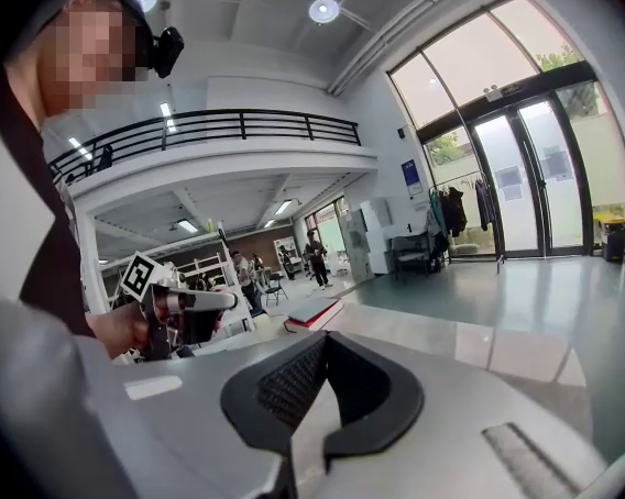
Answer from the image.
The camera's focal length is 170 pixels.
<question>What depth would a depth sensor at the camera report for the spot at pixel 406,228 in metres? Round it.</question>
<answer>3.1m</answer>
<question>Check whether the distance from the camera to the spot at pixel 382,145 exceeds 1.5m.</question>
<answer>yes</answer>
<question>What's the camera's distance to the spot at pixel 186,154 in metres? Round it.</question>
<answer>1.7m</answer>
